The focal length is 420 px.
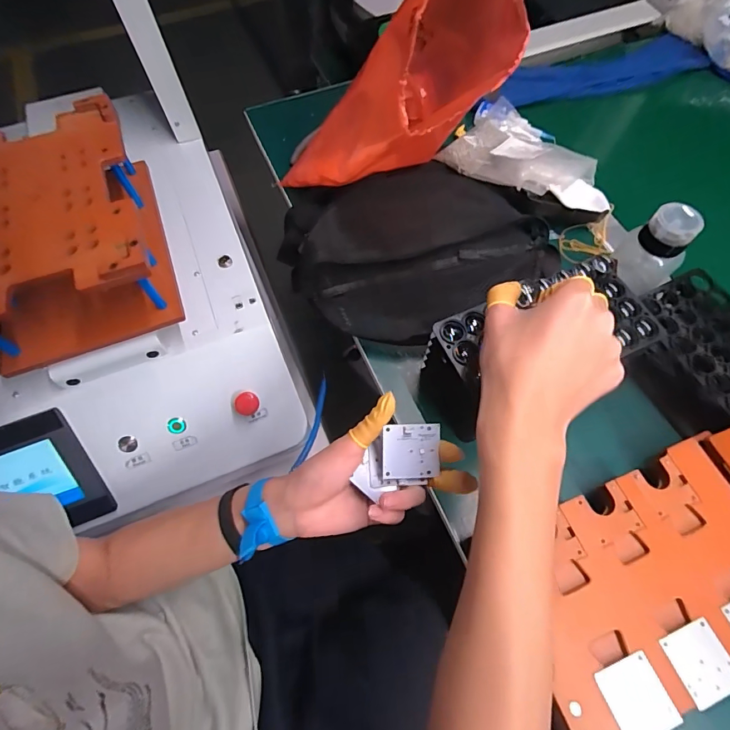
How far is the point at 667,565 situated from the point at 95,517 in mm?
610

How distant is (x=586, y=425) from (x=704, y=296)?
0.178m

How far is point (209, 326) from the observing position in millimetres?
514

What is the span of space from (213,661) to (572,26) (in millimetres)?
1121

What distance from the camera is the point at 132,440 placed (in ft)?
1.665

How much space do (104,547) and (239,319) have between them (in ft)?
0.906

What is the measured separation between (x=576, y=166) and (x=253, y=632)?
682mm

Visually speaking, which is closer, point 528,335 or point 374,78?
point 528,335

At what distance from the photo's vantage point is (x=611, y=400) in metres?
0.445

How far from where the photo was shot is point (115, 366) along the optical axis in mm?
484

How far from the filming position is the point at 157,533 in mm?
397

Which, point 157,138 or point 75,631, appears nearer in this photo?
point 75,631

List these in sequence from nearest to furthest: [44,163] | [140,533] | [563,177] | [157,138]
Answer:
[140,533], [44,163], [563,177], [157,138]

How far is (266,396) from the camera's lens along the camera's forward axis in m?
0.535

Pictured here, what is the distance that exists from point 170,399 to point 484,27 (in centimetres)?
54.1

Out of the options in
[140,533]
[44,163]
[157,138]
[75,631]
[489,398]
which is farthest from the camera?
[157,138]

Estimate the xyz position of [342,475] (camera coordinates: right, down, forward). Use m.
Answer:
(-0.018, 0.090, 0.339)

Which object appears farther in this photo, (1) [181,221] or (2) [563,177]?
(1) [181,221]

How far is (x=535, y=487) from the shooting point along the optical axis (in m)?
0.252

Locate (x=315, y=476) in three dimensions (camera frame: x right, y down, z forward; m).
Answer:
(-0.039, 0.089, 0.333)

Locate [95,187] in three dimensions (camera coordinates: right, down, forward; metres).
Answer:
(-0.282, -0.186, 0.437)

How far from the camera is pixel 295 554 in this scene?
1.671 feet

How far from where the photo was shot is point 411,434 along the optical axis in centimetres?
33.8
